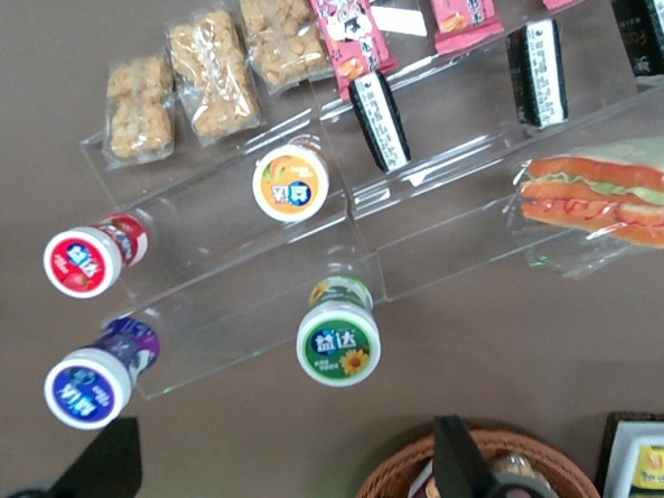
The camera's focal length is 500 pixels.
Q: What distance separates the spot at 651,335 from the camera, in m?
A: That's 0.560m.
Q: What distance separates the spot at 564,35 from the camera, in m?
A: That's 0.485m.
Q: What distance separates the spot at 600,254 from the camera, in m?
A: That's 0.369m.
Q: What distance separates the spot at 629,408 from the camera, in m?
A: That's 0.583m.
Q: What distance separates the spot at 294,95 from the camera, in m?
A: That's 0.503m.
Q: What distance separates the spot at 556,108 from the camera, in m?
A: That's 0.369m.
